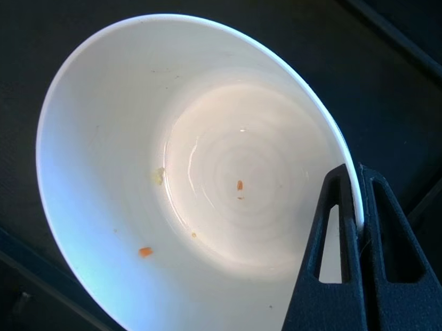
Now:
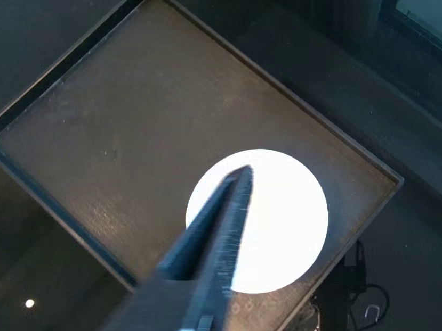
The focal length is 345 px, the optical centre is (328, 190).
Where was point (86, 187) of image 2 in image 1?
out of view
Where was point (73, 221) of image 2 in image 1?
out of view
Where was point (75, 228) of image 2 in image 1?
out of view
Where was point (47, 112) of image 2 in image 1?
out of view
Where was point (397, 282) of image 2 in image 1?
out of view
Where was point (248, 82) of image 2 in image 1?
out of view
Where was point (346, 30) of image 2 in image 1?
out of view
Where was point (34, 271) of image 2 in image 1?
out of view
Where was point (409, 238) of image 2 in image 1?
out of view
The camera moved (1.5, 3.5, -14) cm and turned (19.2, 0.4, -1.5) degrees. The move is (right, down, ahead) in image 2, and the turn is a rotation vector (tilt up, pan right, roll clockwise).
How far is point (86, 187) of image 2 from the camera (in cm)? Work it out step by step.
Match in image 1: out of view, so can't triangulate
Depth by eye: about 34.7 cm
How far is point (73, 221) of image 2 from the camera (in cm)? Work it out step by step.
Match in image 1: out of view, so can't triangulate
Depth by eye: about 33.7 cm
